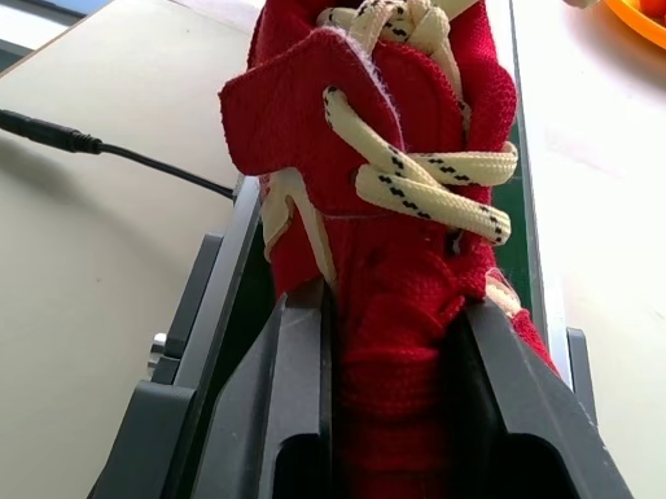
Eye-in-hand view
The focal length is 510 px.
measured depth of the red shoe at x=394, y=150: 0.08 m
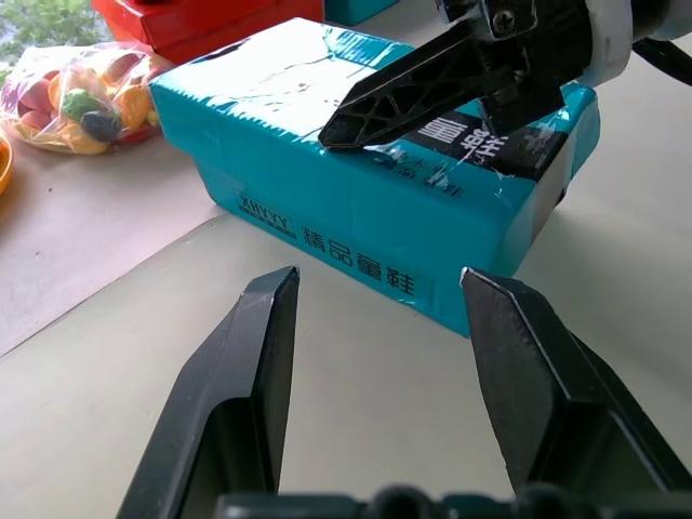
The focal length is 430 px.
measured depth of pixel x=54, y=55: 0.37 m
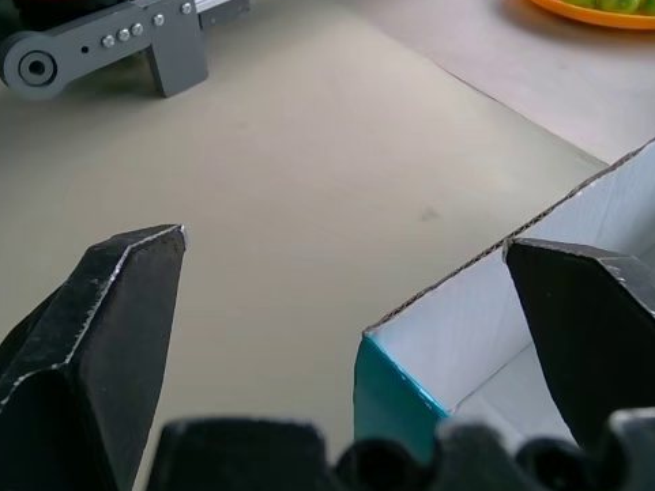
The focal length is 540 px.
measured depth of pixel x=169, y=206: 0.30 m
